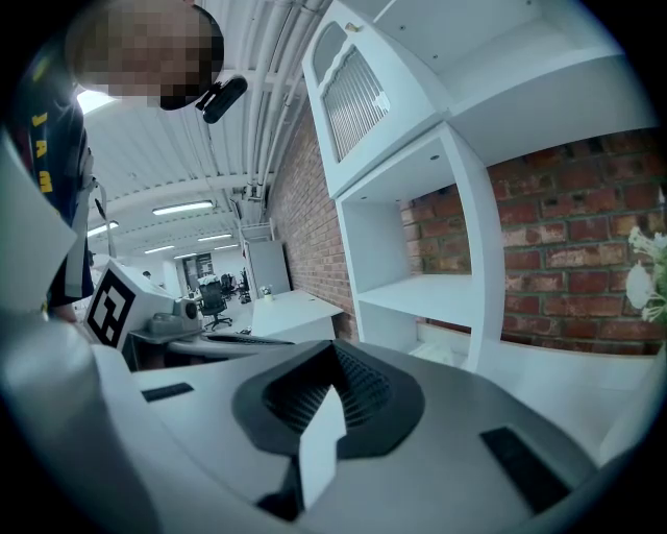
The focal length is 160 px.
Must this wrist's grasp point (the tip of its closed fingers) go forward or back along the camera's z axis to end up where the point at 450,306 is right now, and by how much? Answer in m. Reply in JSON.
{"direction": "forward", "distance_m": 0.094}

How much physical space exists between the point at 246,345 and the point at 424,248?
22.24 inches

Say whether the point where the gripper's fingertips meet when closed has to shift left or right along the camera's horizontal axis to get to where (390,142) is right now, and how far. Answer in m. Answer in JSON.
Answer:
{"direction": "right", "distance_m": 0.091}

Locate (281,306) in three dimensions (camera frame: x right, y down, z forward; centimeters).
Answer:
(-48.4, 40.2, 141.7)

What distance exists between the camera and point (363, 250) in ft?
1.274

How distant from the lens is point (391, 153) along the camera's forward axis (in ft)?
0.682

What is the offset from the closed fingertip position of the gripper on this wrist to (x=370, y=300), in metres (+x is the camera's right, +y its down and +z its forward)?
(0.089, 0.030, 0.231)

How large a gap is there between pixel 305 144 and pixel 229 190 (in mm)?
2590

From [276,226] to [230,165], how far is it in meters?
1.305

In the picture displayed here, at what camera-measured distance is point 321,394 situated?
8.8 centimetres

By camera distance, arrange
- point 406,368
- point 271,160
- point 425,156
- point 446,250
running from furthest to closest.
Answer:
point 271,160 → point 446,250 → point 425,156 → point 406,368

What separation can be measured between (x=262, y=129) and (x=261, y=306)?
1998 millimetres

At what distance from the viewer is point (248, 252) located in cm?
205.7

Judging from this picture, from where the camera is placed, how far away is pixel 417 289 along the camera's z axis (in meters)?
0.324

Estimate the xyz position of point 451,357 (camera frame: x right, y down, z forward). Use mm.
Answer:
(347, 275, 357)

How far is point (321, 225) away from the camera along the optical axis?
1154 mm

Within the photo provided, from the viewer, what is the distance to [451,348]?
37.7cm

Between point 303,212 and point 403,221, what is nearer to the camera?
point 403,221

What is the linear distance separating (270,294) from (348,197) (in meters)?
1.573

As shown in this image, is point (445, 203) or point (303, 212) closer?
point (445, 203)

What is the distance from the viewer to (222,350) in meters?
0.094

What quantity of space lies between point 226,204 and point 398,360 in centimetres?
440.3

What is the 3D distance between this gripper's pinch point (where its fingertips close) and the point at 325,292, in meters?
1.243

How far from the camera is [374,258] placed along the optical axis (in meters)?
0.404

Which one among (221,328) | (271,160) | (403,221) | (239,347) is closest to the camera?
(239,347)

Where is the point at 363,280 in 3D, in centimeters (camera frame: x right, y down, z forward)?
(7.4, 4.1, 38.6)
